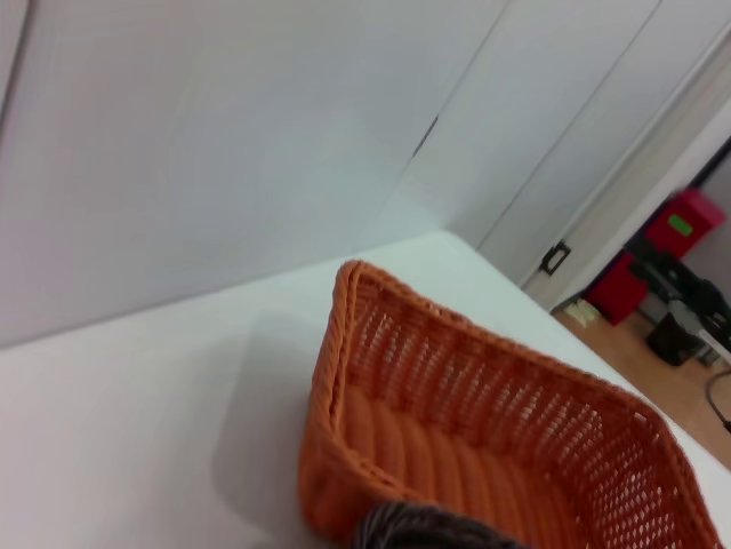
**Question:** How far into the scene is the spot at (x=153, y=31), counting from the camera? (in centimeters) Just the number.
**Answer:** 34.9

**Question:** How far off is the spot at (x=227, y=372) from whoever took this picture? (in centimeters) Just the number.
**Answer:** 53.7

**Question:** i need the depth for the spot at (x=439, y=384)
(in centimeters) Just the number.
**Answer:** 56.7

